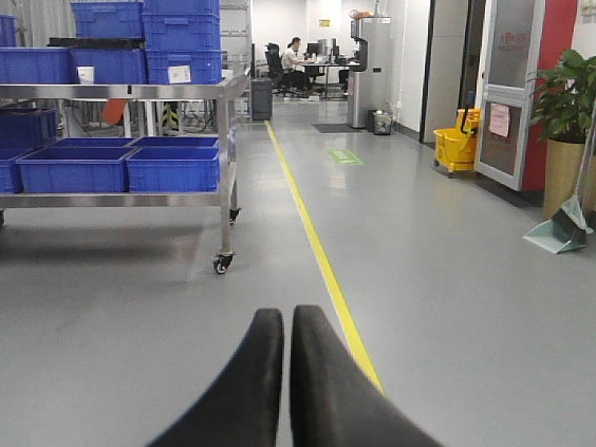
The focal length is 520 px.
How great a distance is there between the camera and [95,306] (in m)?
2.148

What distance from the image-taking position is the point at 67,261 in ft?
8.479

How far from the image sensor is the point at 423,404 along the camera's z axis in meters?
1.605

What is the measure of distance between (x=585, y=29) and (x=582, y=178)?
968 millimetres

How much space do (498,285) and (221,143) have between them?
1.404 m

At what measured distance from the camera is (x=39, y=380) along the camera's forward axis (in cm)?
168.4

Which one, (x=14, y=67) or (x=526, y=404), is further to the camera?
(x=14, y=67)

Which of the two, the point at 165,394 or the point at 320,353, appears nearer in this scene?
the point at 320,353

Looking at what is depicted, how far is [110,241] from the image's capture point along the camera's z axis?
9.315ft

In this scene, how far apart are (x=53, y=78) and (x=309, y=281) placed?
1432 millimetres

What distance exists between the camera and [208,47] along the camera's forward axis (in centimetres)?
231.8

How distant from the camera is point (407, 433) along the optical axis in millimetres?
72

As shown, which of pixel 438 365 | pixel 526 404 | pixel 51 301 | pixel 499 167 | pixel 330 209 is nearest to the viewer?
pixel 526 404

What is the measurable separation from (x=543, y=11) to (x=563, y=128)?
79.7cm

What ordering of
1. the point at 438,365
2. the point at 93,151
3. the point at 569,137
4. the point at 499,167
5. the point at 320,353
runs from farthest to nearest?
the point at 499,167
the point at 569,137
the point at 93,151
the point at 438,365
the point at 320,353

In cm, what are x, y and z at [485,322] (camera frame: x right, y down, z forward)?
(73.6, 38.9, 207.8)

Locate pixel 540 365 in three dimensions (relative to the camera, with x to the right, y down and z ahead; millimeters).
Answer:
(824, 480, 1809)

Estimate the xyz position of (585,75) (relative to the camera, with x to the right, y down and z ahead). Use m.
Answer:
(1.568, -0.808, 2.867)

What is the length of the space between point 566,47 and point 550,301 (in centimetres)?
187.0

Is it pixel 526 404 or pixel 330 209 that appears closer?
pixel 526 404

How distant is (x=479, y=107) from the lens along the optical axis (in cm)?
434.8

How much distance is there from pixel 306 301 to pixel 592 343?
1072 mm

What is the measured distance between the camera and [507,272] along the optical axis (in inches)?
100.28
